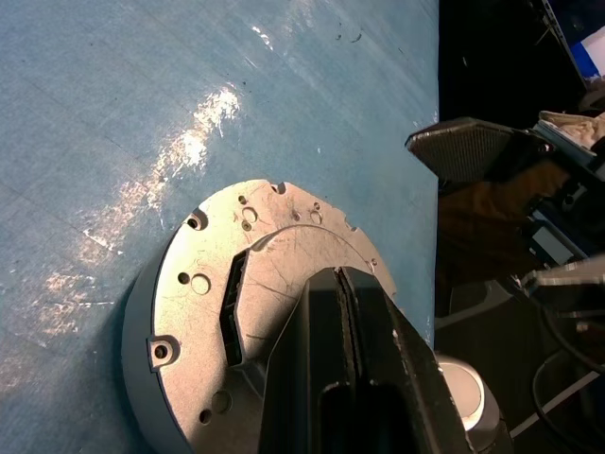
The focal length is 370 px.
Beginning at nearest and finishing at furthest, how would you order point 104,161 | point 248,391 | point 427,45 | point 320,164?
point 248,391 → point 104,161 → point 320,164 → point 427,45

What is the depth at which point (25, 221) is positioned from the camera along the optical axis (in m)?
0.107

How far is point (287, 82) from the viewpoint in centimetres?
21.8

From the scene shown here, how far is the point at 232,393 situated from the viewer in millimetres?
90

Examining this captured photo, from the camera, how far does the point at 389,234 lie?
0.236 m

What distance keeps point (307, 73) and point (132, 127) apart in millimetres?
129

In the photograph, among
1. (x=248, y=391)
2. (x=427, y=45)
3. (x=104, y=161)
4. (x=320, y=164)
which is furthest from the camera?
(x=427, y=45)

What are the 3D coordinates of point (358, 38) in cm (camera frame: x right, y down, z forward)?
(4.5, -15.4, 29.8)

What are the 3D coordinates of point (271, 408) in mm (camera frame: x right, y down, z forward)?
(-5, 30, 62)

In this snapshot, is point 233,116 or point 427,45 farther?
point 427,45

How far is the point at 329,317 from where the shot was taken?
75 mm

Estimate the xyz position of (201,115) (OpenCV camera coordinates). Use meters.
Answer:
(-0.045, -0.051, 0.167)

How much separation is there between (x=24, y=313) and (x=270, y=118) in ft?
0.461

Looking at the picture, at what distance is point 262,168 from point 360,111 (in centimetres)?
11.4

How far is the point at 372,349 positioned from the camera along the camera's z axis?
0.211 feet

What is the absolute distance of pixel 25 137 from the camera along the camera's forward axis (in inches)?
4.49

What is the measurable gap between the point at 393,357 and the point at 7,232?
0.357 ft

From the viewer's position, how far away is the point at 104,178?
0.416 ft

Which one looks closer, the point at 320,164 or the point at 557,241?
the point at 557,241

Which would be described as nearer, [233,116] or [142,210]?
[142,210]

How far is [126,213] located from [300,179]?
0.306ft

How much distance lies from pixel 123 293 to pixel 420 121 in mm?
287

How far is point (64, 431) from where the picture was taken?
0.096 m
